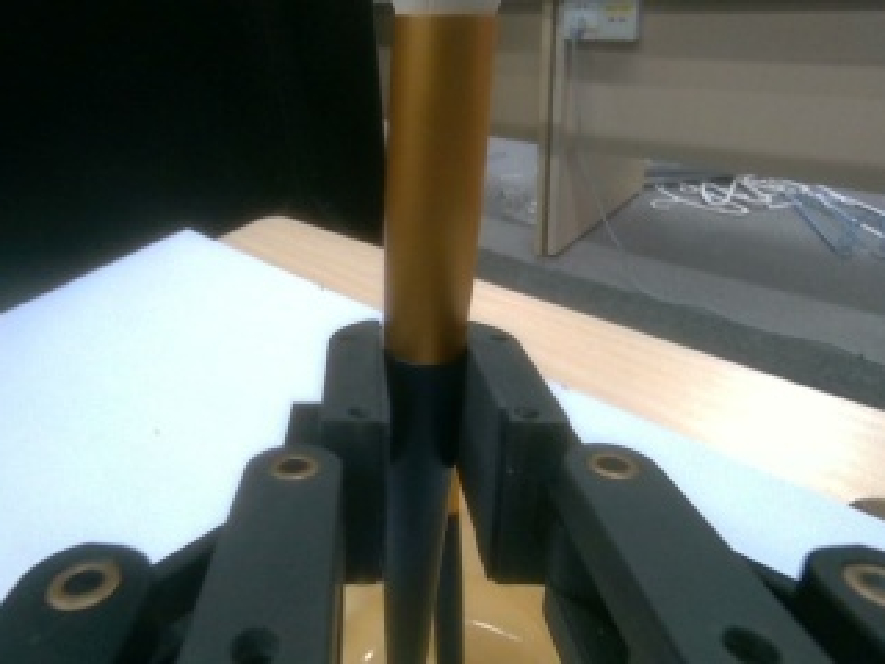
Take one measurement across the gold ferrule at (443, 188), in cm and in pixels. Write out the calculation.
Real size ≈ 1.3 cm
Endpoints: (388, 184), (482, 191)
Apparent size = sqrt((482 - 388)^2 + (191 - 184)^2) = 94 px
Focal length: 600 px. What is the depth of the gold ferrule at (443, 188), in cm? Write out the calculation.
Depth = focal length * real size / apparent size = 600 * 1.3 / 94 = 8.3 cm
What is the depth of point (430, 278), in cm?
8.8
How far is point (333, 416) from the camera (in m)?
0.075
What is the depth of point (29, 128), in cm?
68.0
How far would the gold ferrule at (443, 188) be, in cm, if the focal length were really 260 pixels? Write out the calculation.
Depth = focal length * real size / apparent size = 260 * 1.3 / 94 = 3.6 cm
